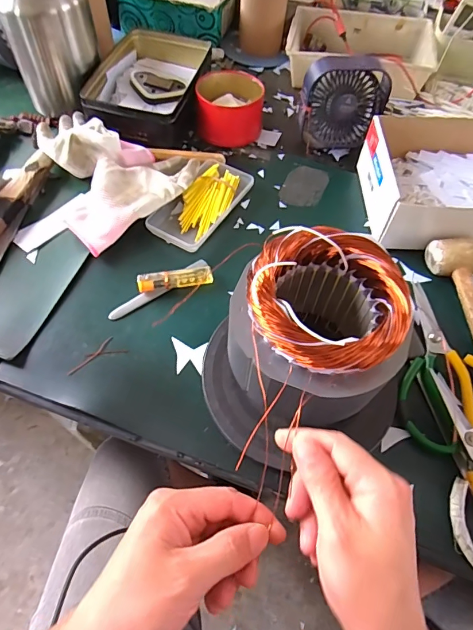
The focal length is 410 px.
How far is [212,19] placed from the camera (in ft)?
2.457

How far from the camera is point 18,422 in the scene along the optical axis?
3.899 feet

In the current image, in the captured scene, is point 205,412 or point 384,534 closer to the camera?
point 384,534

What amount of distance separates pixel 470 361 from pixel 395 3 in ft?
2.482

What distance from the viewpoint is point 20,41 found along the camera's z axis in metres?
0.590

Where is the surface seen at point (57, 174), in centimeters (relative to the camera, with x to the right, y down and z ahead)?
(-25.6, -20.1, 59.3)

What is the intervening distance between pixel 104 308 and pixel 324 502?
0.328 meters

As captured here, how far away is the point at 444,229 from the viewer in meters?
0.509

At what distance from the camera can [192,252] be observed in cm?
52.1

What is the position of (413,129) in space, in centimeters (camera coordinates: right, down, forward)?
(24.8, -25.9, 58.0)

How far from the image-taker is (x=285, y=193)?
1.945 ft

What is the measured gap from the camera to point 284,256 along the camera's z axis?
0.343 metres

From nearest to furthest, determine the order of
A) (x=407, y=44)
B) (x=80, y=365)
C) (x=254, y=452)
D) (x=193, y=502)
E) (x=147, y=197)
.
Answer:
(x=193, y=502) < (x=254, y=452) < (x=80, y=365) < (x=147, y=197) < (x=407, y=44)

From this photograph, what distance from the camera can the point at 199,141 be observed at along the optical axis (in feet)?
2.188

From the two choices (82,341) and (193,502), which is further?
(82,341)

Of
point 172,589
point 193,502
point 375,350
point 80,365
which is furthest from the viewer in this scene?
point 80,365

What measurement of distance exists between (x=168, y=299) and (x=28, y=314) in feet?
0.515

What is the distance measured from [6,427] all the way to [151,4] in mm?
1113

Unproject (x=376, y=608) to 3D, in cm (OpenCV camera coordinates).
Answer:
(7.7, 16.1, 22.7)

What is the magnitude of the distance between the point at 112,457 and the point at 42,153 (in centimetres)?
43.4

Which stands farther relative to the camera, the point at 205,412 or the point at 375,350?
the point at 205,412

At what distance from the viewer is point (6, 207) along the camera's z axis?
0.522 metres

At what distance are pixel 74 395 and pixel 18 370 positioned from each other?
72 mm
